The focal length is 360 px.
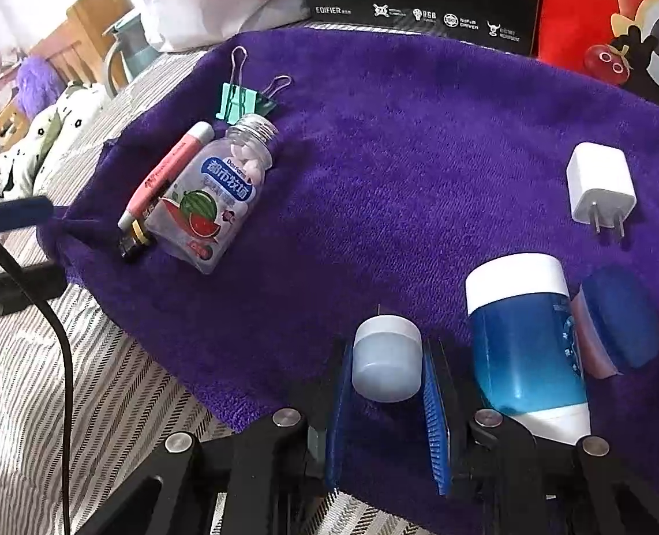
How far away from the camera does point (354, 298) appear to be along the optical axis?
0.471 ft

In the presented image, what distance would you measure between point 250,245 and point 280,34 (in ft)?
0.540

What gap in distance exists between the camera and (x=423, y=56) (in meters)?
0.174

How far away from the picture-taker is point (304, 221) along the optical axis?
168mm

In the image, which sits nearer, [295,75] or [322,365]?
[322,365]

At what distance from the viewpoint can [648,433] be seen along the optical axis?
8.2 centimetres

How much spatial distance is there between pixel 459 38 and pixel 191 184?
0.226 meters

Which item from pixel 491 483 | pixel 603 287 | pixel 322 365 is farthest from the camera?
pixel 322 365

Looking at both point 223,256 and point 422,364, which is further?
point 223,256

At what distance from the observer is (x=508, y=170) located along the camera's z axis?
0.152 m

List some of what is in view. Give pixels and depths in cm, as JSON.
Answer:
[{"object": "blue cap", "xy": [620, 317], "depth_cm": 8.0}, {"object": "small white plug adapter", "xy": [601, 183], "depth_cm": 11.0}, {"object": "blue bottle", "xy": [524, 339], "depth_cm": 8.7}]

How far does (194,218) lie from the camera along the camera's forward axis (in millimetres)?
152

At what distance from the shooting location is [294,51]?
21.7 cm

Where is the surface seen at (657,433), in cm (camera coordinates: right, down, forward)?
(12.1, 6.7, 8.0)

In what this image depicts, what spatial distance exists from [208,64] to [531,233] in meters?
0.246

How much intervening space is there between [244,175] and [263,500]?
0.142m

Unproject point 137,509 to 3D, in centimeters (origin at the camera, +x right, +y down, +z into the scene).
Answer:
(-4.3, 5.0, 5.3)

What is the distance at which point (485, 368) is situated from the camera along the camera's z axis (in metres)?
0.094
